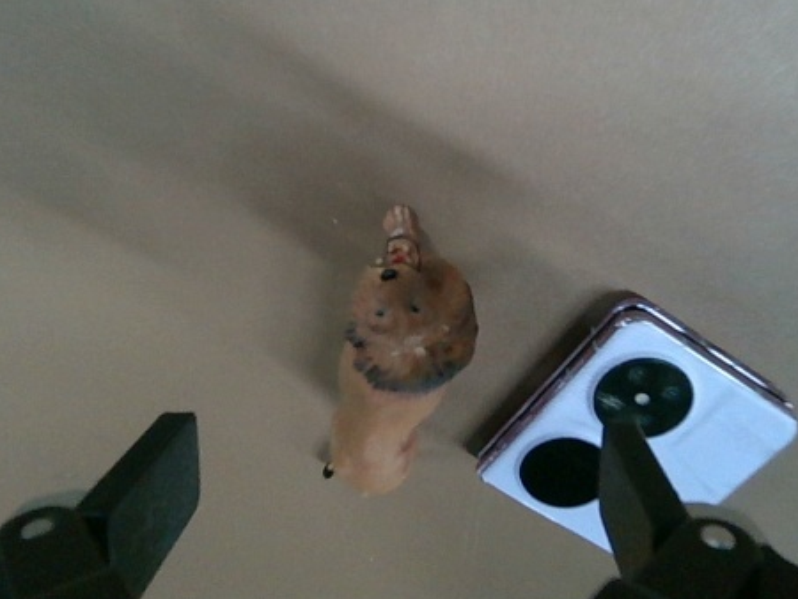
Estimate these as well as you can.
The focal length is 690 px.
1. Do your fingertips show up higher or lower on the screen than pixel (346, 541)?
higher
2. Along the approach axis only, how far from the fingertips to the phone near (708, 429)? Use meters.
0.059 meters
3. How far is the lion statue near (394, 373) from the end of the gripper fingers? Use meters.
0.025 meters
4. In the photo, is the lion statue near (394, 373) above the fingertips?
yes
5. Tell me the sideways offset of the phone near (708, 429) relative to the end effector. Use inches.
3.8 inches right
